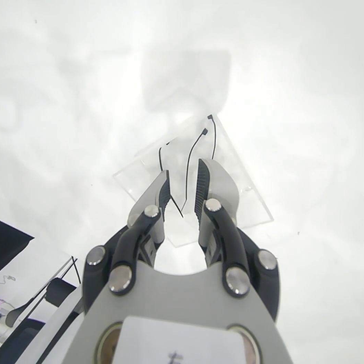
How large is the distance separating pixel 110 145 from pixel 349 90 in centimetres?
19.8

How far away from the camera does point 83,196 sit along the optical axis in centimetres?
20.0

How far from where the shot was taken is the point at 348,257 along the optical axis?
0.573 feet

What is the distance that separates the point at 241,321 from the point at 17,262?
280.2 cm

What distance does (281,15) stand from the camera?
88 millimetres

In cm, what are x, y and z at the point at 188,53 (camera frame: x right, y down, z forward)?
(0.5, -9.4, 10.5)

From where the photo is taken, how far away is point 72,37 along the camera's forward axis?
0.11 m

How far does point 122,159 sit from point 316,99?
172 millimetres

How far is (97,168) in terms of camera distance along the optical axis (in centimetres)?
17.2

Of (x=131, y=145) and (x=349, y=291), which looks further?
(x=349, y=291)

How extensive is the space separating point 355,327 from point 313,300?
0.298ft

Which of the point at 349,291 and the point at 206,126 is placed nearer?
the point at 206,126

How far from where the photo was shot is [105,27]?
0.345 feet

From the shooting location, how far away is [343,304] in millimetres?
217

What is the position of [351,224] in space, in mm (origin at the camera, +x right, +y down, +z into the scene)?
(164, 40, 153)

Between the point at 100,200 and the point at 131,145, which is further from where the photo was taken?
the point at 100,200

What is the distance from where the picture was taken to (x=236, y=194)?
9.1 cm
